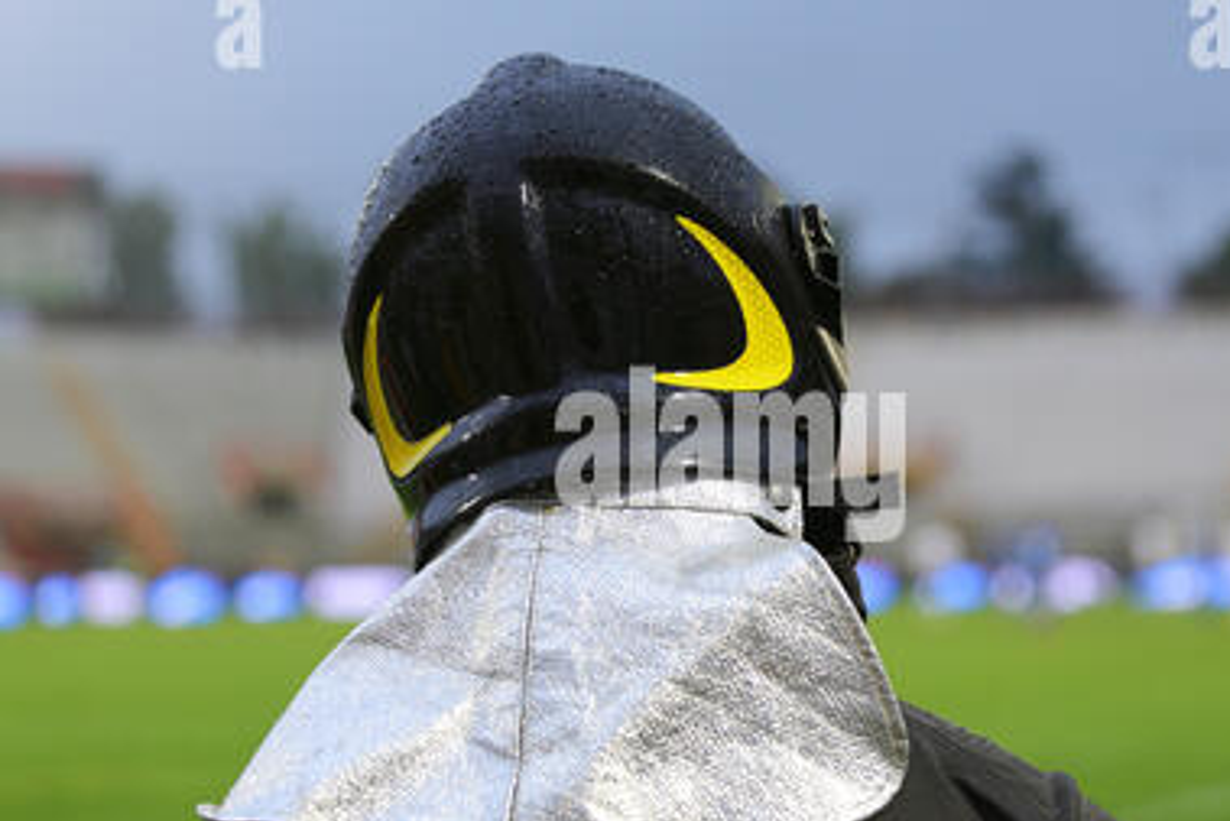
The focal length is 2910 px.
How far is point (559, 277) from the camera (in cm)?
152.6
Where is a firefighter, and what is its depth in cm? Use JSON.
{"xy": [631, 592], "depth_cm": 146.6}
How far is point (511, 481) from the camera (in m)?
1.53
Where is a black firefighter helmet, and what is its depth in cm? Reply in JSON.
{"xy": [572, 283], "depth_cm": 152.6}
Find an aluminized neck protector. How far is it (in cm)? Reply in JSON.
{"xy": [592, 702], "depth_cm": 144.7}
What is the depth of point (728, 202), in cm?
157.5
